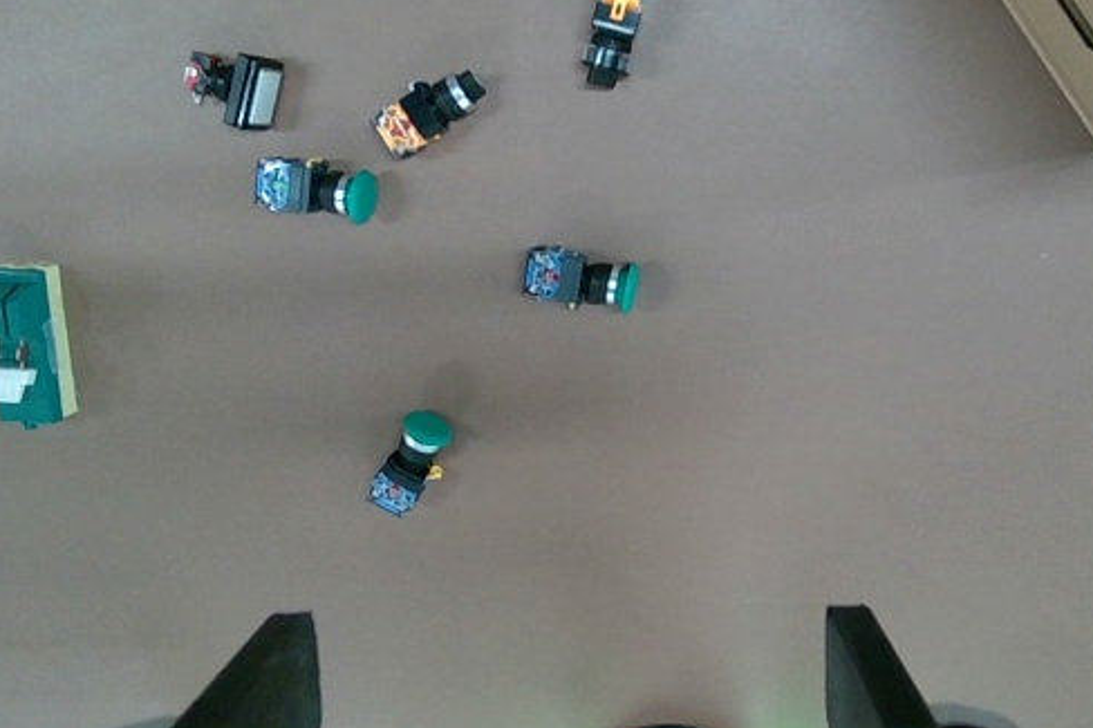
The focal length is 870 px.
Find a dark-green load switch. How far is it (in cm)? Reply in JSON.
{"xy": [14, 314], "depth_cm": 62.3}
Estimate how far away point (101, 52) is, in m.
0.619
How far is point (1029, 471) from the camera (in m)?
0.653
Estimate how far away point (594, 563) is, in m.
0.691
